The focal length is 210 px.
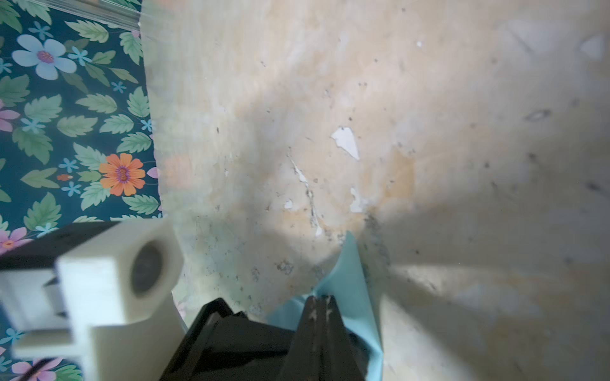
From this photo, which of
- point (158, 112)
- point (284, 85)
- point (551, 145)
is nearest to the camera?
point (551, 145)

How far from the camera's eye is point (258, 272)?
0.20 meters

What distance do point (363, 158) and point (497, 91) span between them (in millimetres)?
52

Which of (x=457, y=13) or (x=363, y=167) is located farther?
(x=363, y=167)

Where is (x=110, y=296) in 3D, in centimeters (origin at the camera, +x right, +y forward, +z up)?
(-6.3, 6.6, -3.2)

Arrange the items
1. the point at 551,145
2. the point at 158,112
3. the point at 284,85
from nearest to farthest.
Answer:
the point at 551,145 < the point at 284,85 < the point at 158,112

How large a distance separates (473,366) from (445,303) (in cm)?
2.1

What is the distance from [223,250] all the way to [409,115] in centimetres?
25.3

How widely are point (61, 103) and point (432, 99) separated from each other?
793mm

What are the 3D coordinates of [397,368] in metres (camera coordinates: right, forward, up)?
(0.039, 0.101, -0.080)

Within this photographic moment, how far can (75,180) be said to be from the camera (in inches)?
20.65

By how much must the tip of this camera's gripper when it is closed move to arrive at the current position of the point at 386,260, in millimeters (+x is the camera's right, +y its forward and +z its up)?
(33, 4, 19)

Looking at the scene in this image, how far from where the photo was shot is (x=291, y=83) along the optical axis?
137mm

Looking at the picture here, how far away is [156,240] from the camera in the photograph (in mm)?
84

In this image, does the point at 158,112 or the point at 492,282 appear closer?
the point at 492,282

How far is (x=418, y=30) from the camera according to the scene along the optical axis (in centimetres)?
8.1

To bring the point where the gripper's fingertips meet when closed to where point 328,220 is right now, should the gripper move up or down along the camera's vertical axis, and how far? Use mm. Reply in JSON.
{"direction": "up", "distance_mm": 32}

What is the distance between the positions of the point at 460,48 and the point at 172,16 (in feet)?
1.47

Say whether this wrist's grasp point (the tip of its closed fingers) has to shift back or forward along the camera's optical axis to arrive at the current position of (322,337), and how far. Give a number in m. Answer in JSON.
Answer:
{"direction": "back", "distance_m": 0.024}

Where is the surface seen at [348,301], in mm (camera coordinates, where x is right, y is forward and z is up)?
(16, 102, -52)

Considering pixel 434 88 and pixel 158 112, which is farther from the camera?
pixel 158 112

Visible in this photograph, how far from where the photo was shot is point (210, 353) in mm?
110

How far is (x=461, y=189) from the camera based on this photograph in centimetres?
7.6

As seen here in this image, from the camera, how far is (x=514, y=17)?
62 millimetres

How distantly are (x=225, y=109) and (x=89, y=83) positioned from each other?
0.60m

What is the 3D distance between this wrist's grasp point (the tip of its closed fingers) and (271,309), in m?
0.11

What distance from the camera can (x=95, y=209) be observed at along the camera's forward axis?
548mm
